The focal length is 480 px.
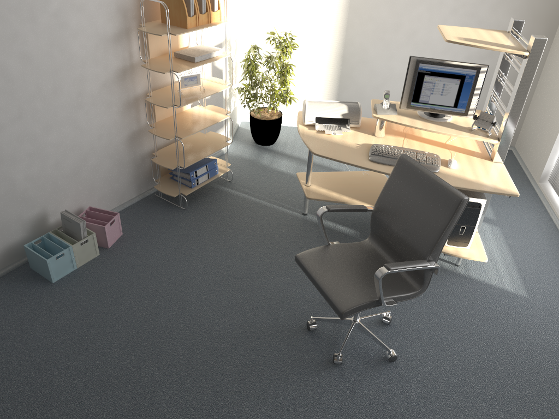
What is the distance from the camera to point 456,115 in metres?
3.43

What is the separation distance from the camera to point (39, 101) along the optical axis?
299 cm

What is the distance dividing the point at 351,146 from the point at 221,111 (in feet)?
4.07

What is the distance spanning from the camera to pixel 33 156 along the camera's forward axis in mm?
3088

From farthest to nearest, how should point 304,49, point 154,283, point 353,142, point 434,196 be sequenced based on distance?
point 304,49 > point 353,142 > point 154,283 > point 434,196

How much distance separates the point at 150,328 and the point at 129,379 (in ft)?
1.17

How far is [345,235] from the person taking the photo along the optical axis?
12.3 feet

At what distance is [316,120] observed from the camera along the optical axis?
3.66 metres

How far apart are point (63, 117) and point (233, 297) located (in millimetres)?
1621

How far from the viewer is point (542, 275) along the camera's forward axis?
3.49 meters

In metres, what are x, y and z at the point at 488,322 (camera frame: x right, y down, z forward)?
(1.33, 0.72, 3.07)

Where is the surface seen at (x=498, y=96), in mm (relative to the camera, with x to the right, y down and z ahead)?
(1600, -827, 3534)

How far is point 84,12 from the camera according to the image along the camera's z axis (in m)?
3.03

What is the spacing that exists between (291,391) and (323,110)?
201 cm

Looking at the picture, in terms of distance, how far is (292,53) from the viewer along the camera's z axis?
4.60 m

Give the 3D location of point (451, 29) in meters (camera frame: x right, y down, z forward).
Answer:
(1.16, -1.22, 3.29)

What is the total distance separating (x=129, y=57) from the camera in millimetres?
3436

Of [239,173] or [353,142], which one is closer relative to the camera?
[353,142]

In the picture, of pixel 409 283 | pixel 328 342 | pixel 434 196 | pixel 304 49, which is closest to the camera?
pixel 434 196

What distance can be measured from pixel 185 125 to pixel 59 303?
1.59 metres

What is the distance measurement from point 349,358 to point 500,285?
132 cm

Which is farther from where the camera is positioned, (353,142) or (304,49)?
(304,49)
